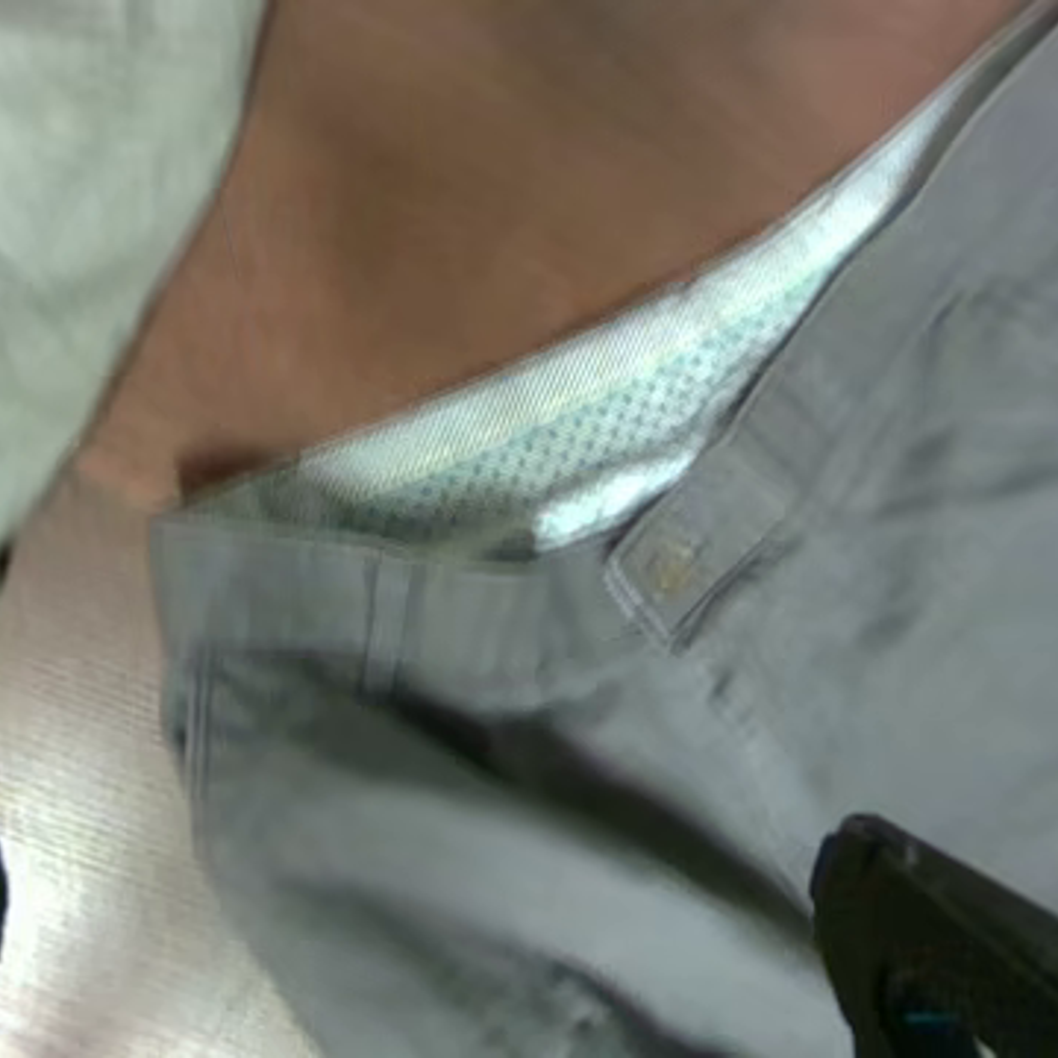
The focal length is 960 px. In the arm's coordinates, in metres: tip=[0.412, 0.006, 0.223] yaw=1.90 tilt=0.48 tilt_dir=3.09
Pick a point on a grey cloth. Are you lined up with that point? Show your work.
Grey cloth: at (968, 612)
Where the gripper would land: (281, 616)
Gap right in the picture ≈ 0.268 m
Gap up in the picture ≈ -0.002 m
Picture right, in the arm's axes = (cos(yaw), sin(yaw)) = (cos(1.90), sin(1.90)) = (-0.323, 0.946)
Picture up, in the arm's axes = (-sin(yaw), cos(yaw)) = (-0.946, -0.323)
Move = gap right × picture right + gap up × picture up = 0.268 × (-0.323, 0.946) + (-0.002) × (-0.946, -0.323) = (-0.085, 0.254) m
New position = tip + move = (0.412, 0.006) + (-0.085, 0.254) = (0.327, 0.260) m
Distance to move = √((-0.085)² + 0.254²) = 0.268 m
Lined up (within 0.02 m)? 0.268 ≥ 0.02, so no
